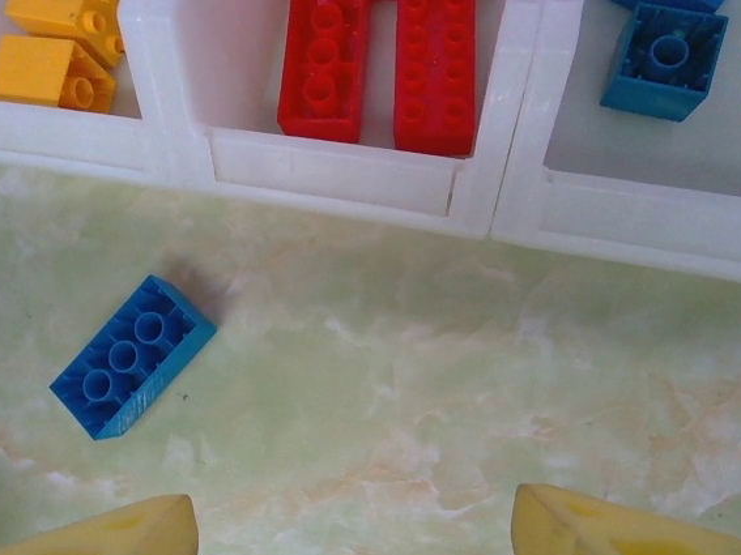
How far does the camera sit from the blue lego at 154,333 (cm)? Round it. 21cm, roughly.
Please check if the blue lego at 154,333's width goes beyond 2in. no
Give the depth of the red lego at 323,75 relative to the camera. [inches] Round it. Roughly 8in.
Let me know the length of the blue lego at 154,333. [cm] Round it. It's 7cm long.
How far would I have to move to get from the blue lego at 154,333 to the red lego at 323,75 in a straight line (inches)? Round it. They're about 5in apart.
